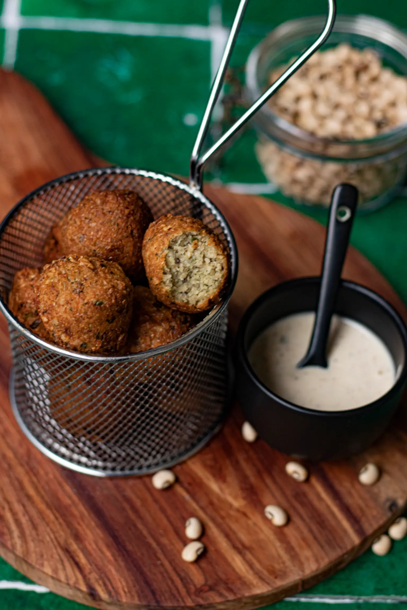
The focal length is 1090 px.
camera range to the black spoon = 45.9 centimeters
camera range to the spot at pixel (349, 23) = 65.3 centimeters
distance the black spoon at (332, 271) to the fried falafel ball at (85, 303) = 11.2 centimeters
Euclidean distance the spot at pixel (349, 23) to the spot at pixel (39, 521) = 36.3 centimeters
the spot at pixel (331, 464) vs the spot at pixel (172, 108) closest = the spot at pixel (331, 464)
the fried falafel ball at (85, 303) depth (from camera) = 40.5 centimeters
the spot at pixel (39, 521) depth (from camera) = 44.8 centimeters
